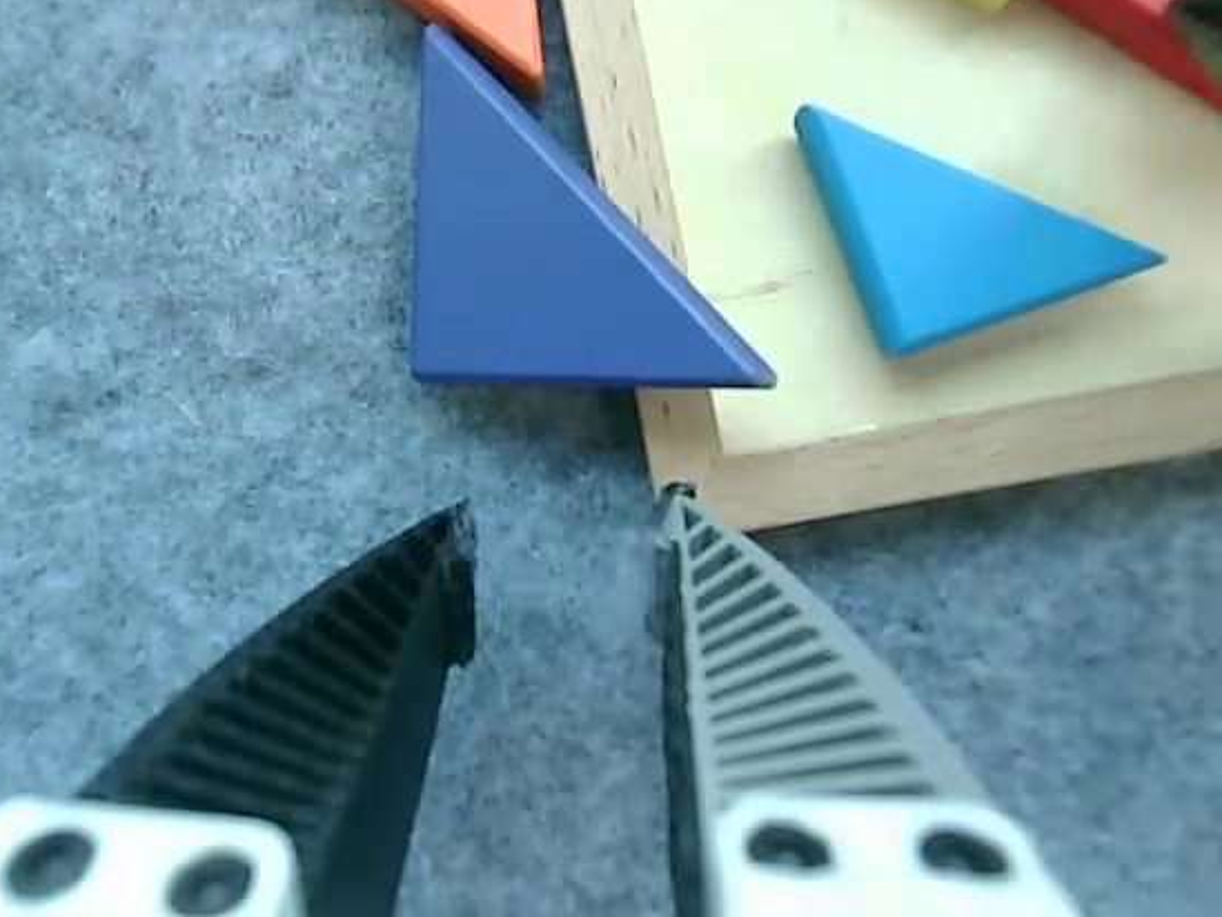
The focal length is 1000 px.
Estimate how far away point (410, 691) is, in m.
0.103
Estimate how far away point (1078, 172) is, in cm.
13.1
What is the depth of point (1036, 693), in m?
0.127
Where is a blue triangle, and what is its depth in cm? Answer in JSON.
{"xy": [951, 254], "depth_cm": 12.3}
